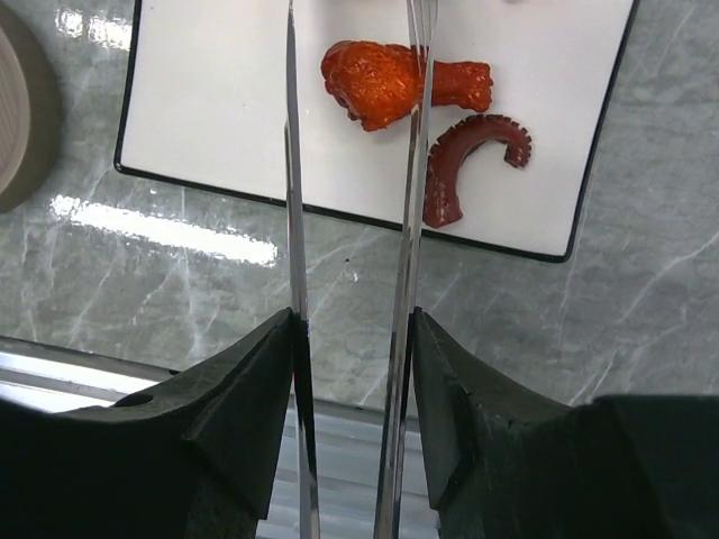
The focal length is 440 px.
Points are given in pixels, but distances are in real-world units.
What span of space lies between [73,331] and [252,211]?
12.1 cm

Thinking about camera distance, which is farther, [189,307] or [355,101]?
[189,307]

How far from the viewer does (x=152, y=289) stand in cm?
23.4

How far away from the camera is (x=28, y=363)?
243 mm

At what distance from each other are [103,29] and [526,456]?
0.251m

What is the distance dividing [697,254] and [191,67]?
26.9cm

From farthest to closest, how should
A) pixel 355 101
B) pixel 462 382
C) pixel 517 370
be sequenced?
1. pixel 517 370
2. pixel 355 101
3. pixel 462 382

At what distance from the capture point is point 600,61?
19.7cm

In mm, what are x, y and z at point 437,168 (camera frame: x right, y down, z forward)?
(30, -43, 194)

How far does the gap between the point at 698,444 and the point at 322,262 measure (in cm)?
20.6

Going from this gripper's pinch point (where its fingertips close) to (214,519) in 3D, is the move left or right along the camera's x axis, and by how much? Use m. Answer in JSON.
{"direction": "left", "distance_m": 0.022}

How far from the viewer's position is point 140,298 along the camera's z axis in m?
0.235

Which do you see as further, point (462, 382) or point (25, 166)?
point (25, 166)

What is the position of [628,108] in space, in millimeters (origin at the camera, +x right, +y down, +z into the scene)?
(129, -78, 216)

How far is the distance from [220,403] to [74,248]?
20.2 cm

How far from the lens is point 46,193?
22.3 centimetres

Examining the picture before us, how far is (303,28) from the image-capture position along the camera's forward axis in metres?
0.195

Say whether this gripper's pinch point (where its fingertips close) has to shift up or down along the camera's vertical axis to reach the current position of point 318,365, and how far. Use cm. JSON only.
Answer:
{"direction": "down", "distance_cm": 3.6}

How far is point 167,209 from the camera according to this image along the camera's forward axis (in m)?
0.225

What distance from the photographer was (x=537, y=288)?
236mm

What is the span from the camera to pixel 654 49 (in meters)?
0.210

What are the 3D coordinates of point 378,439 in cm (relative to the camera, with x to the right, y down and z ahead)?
(0.6, 10.0, 25.5)

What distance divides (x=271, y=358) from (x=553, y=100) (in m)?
0.171

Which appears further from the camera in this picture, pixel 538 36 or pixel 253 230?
pixel 253 230

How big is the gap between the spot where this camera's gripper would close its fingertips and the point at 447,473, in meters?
0.075

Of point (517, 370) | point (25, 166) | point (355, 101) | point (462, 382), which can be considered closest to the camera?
point (462, 382)

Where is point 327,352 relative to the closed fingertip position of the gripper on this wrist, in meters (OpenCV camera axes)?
(-0.017, 0.028, 0.093)
